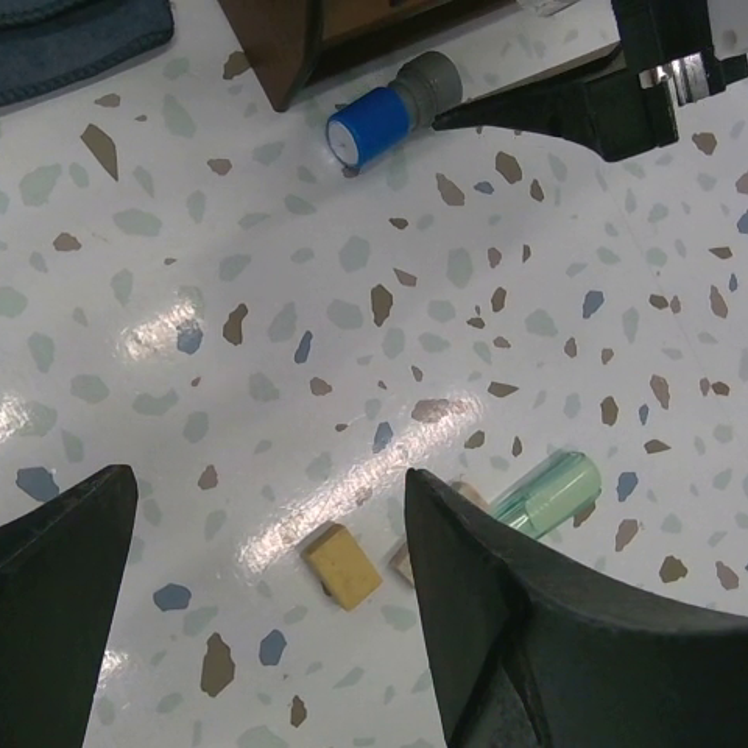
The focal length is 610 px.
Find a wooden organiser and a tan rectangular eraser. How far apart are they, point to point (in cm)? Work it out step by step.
Wooden organiser: pixel (296, 42), depth ~ 24.9 cm
Tan rectangular eraser: pixel (334, 553), depth ~ 27.2 cm
Gap across the image ~ 21.7 cm
Depth gap = 27.2 - 24.9 = 2.3 cm
Straight-line distance = sqrt(gap across the image**2 + depth gap**2) = sqrt(21.7**2 + 2.3**2) = 21.8 cm
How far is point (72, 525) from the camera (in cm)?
10.5
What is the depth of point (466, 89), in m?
0.33
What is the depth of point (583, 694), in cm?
5.9
